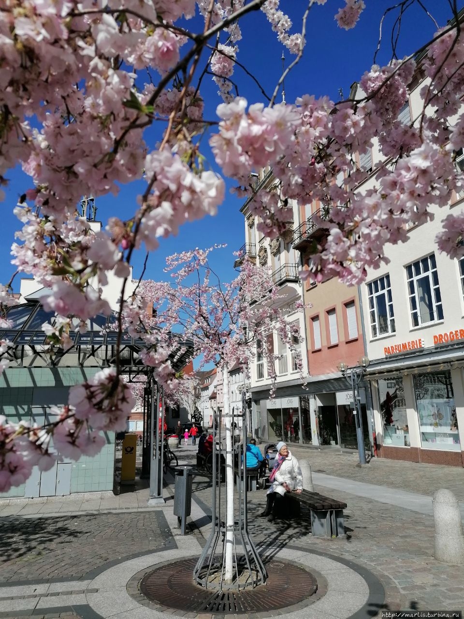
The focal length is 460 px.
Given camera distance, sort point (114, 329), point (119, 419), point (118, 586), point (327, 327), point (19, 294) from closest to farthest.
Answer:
point (119, 419) < point (118, 586) < point (19, 294) < point (114, 329) < point (327, 327)

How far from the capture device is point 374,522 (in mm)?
8195

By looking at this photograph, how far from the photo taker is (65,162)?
2270 mm

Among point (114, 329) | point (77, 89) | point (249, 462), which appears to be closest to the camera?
point (77, 89)

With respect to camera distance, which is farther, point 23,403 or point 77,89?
point 23,403

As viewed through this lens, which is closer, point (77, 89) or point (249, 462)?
point (77, 89)

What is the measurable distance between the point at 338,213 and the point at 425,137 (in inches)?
67.1

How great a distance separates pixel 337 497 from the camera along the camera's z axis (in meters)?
10.6

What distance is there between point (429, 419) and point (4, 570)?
14.1 m

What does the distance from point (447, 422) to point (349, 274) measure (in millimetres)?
14586

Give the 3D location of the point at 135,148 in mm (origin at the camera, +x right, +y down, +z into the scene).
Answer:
(-472, -785, 2221)

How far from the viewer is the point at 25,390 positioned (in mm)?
11148

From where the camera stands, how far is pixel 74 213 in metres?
3.01

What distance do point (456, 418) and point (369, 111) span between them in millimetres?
13524

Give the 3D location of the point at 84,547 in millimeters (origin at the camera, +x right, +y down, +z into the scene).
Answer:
(-2281, 3669, 7039)

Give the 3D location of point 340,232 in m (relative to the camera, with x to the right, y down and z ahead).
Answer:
(0.63, -0.45, 2.64)

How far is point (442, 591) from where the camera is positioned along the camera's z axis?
4.91 metres

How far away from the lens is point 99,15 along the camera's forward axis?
2.04 m

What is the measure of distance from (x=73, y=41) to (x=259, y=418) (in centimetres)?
3309

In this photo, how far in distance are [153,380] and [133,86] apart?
1080cm

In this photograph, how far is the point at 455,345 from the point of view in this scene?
14.5m

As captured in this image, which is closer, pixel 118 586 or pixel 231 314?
pixel 118 586

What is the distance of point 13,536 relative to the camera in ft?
25.6
